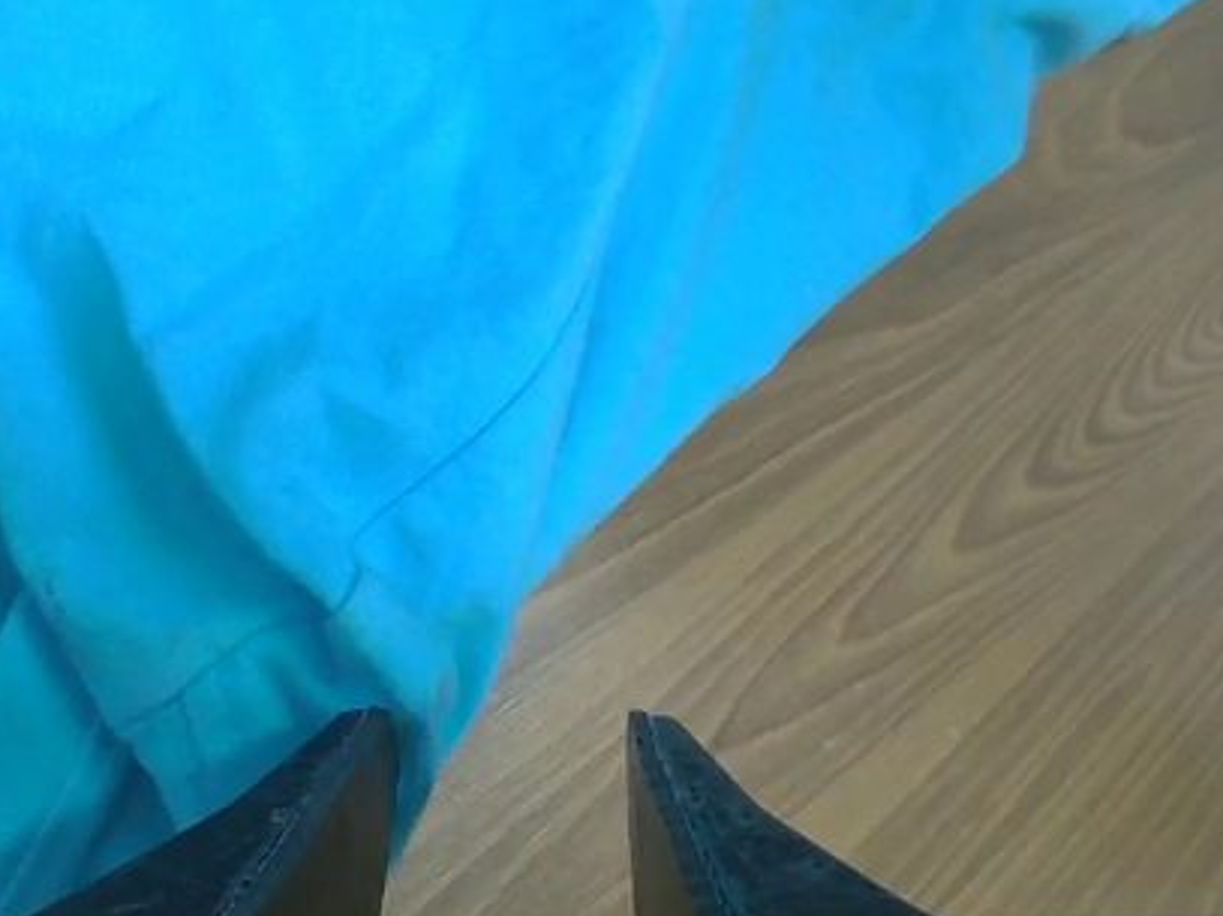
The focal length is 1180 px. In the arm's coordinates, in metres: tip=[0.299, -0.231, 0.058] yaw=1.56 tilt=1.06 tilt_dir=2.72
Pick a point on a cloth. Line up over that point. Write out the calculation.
Cloth: at (142, 292)
Going straight down, the gripper lands at: (433, 729)
Offset right in the picture: about -0.041 m
Offset up in the picture: about 0.056 m
Picture right, in the arm's axes = (cos(yaw), sin(yaw)) = (cos(1.56), sin(1.56)) = (0.011, 1.000)
Picture up, in the arm's axes = (-sin(yaw), cos(yaw)) = (-1.000, 0.011)
Move = offset right * picture right + offset up * picture up = -0.041 * (0.011, 1.000) + 0.056 * (-1.000, 0.011) = (-0.056, -0.040) m
New position = tip + move = (0.299, -0.231) + (-0.056, -0.040) = (0.243, -0.271) m
Distance to move = sqrt((-0.056)^2 + (-0.040)^2) = 0.069 m
Lined up before the move (within 0.02 m)? 0.069 >= 0.02, so no
